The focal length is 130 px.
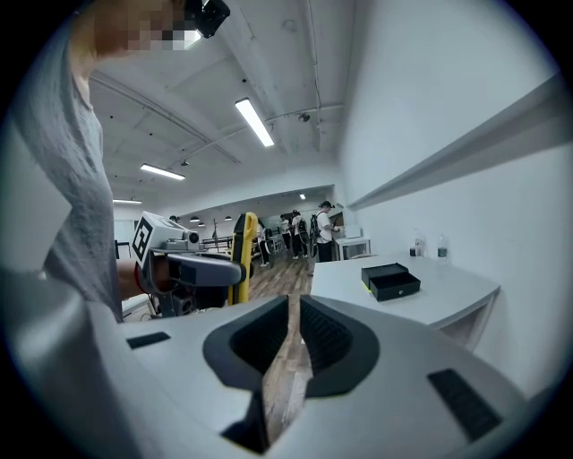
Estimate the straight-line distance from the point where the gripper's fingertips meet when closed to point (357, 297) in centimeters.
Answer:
67.7

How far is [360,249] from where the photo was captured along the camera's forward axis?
2646 millimetres

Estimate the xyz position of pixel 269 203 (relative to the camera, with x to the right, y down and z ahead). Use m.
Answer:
(-0.732, -0.897, 4.718)

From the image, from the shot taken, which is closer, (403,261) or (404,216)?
(403,261)

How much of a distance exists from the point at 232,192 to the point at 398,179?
3.948 meters

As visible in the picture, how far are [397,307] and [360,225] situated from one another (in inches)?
98.24

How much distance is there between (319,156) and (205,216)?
4687 millimetres

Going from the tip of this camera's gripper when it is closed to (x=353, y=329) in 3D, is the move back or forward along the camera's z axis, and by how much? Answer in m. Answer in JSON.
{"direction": "back", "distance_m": 0.051}

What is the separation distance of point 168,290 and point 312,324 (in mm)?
190

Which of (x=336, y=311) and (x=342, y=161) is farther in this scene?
(x=342, y=161)

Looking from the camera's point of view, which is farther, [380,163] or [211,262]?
[380,163]

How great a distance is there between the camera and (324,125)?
7.587 feet

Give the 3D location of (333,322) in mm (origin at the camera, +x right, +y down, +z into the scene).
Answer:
(25, 54, 67)

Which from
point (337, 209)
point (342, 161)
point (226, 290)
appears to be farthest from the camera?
point (337, 209)

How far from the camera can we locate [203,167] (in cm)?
379.0

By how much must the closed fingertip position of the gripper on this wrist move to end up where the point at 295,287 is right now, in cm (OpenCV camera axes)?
(10.6, 105.1, 230.9)

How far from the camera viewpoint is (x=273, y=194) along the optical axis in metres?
3.661

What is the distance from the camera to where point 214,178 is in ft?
12.759

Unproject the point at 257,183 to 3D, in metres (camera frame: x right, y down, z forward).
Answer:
(-0.915, -1.276, 3.676)

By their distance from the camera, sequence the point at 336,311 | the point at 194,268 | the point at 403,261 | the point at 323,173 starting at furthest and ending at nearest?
1. the point at 323,173
2. the point at 403,261
3. the point at 194,268
4. the point at 336,311

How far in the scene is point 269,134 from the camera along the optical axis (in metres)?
2.110

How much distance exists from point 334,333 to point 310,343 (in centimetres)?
3.7

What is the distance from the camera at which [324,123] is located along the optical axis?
2.232 m

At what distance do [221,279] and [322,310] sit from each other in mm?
111

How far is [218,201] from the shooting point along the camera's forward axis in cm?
389.2

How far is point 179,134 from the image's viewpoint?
87.29 inches

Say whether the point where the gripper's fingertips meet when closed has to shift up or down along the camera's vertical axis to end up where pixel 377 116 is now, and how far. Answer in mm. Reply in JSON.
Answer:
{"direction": "up", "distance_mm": 1150}
